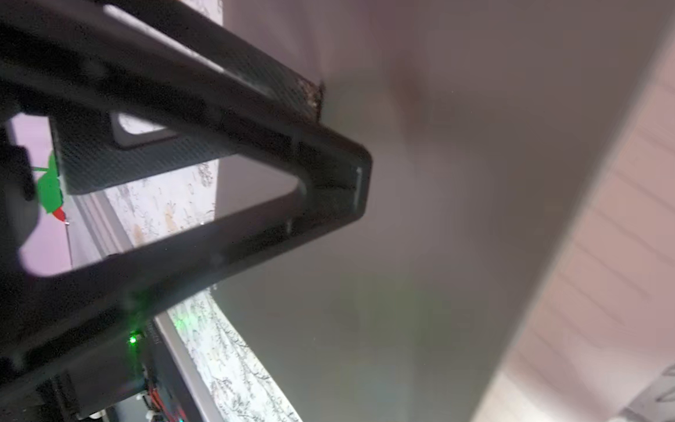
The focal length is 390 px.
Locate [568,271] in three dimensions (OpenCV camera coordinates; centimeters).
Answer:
(5.3, 1.3, 8.0)

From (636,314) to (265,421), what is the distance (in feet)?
0.71

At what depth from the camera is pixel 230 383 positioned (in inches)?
10.57

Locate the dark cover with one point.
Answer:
[459,142]

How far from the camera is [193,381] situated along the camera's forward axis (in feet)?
1.05

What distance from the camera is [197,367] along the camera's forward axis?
1.017ft

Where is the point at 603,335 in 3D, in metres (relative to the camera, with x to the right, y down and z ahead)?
(0.060, 0.026, 0.076)

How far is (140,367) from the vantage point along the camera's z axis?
39.7cm

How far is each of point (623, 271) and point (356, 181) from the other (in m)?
0.06

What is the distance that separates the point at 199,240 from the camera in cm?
7.3

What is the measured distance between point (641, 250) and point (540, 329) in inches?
1.18

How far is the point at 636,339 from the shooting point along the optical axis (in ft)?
0.23

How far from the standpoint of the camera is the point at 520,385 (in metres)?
0.10

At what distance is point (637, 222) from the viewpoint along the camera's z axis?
68 millimetres

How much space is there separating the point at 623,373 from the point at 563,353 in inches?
0.51
